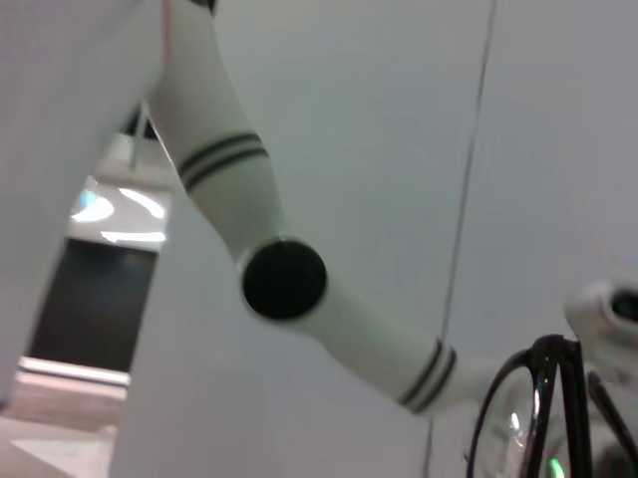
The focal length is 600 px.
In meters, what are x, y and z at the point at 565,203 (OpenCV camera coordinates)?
(0.302, -0.046, 0.765)

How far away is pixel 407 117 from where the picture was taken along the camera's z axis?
0.766 m

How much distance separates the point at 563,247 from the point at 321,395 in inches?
13.88

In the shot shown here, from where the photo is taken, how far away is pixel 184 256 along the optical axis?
0.724 metres

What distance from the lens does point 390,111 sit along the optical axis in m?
0.766

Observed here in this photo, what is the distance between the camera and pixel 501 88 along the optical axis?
0.773 meters

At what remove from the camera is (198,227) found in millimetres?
724

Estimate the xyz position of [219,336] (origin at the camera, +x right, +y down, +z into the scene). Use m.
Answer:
(-0.126, 0.114, 0.718)

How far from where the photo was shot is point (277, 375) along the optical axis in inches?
28.37

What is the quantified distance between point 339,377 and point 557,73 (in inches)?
18.67

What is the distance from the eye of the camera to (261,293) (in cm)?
44.0

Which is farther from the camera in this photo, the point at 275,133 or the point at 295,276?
the point at 275,133

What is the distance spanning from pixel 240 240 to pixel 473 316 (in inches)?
15.69

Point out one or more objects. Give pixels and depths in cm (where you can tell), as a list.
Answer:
- white robot arm link (290, 280): 43.9 cm
- black glasses (538, 399)

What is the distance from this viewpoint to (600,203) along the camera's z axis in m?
0.768

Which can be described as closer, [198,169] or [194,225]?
[198,169]

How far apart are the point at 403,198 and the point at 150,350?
0.357 metres
